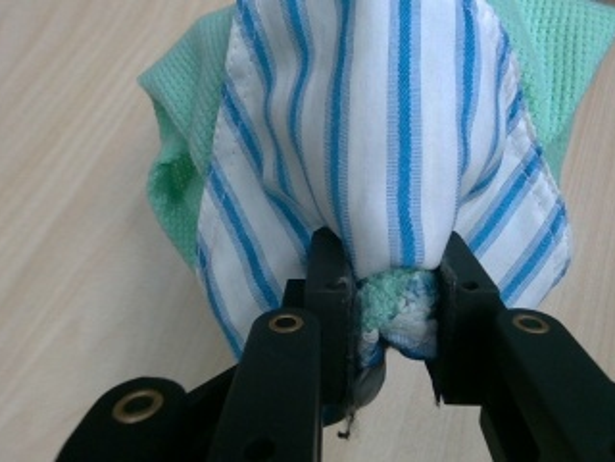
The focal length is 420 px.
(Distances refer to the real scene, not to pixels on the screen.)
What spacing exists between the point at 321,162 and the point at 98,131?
174 mm

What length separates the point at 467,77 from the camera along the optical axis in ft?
0.28

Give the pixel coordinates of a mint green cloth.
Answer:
[562,58]

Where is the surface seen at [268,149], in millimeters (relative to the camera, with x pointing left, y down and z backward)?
(10, -21, -107)

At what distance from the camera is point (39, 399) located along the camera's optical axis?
0.18 metres

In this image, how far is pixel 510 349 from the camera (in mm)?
63

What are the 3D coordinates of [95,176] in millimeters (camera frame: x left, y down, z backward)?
(102, -27, -212)

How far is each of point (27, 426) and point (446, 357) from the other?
0.18 m

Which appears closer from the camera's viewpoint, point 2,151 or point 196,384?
point 196,384

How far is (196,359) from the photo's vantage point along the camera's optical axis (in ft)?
0.62

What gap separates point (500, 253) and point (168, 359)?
0.15 m

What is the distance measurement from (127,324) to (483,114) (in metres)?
0.17

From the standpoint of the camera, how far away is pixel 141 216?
20.8 cm

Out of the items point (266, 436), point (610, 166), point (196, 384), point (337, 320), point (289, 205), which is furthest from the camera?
point (610, 166)

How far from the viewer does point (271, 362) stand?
6.3 cm

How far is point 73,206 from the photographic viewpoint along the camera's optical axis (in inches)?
8.14

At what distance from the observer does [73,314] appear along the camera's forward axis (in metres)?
0.19

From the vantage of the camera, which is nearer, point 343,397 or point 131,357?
point 343,397
